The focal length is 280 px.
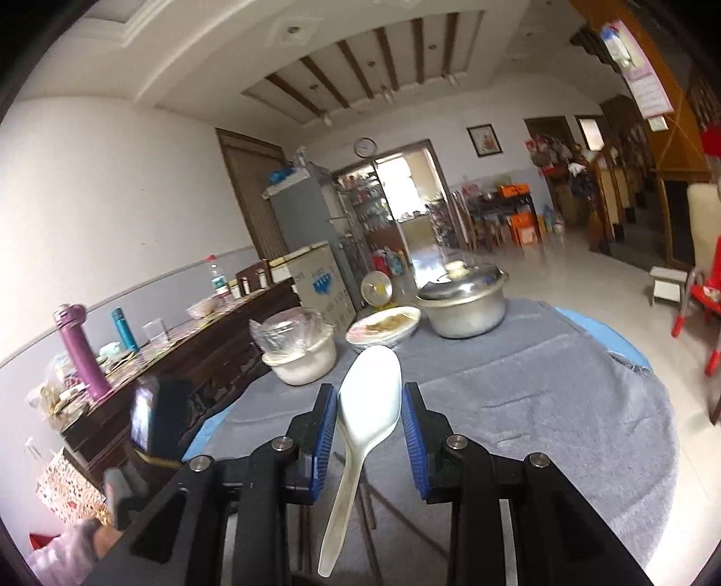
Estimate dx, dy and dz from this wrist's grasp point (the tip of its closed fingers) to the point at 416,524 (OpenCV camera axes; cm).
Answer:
(5.2, 17.7, 9.7)

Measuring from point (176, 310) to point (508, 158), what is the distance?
502.9cm

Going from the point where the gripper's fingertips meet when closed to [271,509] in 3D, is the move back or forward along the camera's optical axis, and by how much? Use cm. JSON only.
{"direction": "back", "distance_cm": 7.5}

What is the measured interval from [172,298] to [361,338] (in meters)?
1.542

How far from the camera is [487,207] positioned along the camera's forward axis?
3.616 m

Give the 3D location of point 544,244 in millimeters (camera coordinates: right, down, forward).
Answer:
(2491, -1025, 3175)

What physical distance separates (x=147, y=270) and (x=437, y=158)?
4.398 meters

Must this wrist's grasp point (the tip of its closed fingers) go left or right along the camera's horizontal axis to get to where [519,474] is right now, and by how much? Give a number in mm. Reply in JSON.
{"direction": "right", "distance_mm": 46}

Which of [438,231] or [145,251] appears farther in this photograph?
[438,231]

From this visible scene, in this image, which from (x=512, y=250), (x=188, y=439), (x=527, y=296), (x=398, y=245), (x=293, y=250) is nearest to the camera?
(x=188, y=439)

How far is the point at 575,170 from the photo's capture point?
6.272 ft

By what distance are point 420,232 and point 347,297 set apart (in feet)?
8.658

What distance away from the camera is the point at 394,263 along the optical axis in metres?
4.388

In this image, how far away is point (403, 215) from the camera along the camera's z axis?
185.00 inches

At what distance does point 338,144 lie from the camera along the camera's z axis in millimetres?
4143

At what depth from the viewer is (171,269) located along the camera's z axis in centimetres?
155.8

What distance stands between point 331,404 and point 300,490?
0.155 ft

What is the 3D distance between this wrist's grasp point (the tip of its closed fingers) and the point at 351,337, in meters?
0.589

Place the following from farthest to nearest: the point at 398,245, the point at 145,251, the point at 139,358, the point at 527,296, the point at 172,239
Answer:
the point at 398,245 > the point at 527,296 > the point at 172,239 > the point at 145,251 > the point at 139,358

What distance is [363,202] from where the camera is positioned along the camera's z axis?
4.543 meters

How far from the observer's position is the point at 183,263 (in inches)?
66.16

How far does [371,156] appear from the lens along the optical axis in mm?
4161

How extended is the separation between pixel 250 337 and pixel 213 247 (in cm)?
165.9

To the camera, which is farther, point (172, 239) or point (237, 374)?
point (172, 239)

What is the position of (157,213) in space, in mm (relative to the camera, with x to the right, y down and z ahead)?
(-1493, -755, 1477)

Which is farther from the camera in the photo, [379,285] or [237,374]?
[379,285]

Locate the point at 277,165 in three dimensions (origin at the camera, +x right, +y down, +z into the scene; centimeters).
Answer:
(-126.6, -220.3, 341.4)
